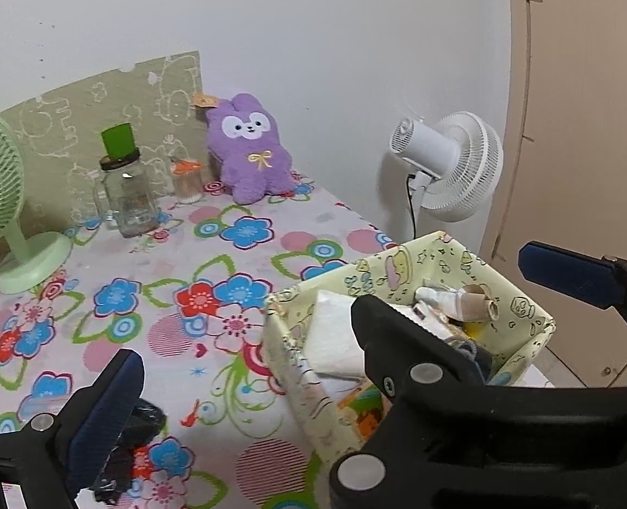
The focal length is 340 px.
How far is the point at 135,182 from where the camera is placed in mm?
469

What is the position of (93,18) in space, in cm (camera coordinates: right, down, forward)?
(-36.8, -42.8, 38.5)

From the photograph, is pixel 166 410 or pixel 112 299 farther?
pixel 112 299

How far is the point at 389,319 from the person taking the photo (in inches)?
3.44

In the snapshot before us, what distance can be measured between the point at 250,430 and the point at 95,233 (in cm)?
48.8

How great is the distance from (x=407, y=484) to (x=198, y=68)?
678mm

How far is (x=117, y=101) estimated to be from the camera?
1.627 ft

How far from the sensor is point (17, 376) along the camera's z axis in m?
0.266

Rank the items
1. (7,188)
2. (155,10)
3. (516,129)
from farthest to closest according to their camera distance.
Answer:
1. (516,129)
2. (155,10)
3. (7,188)

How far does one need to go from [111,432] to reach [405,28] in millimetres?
949

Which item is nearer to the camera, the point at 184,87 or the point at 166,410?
the point at 166,410

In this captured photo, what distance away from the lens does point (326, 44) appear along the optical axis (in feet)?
2.098

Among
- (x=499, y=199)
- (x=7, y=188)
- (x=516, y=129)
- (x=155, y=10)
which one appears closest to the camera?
(x=7, y=188)

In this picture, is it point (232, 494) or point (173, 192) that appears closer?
point (232, 494)

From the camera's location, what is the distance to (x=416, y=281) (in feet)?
1.069

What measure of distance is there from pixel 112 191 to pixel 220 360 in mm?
337

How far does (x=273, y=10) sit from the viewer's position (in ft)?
1.790

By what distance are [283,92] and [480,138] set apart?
455mm

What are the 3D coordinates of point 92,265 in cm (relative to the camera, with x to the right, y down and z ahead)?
(-34.9, 1.7, 44.8)

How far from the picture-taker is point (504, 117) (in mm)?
1075

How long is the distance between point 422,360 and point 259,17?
2.282 feet

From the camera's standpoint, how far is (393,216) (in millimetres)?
1027

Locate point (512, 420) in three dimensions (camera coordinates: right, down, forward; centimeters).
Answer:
(3.5, 2.8, 4.5)
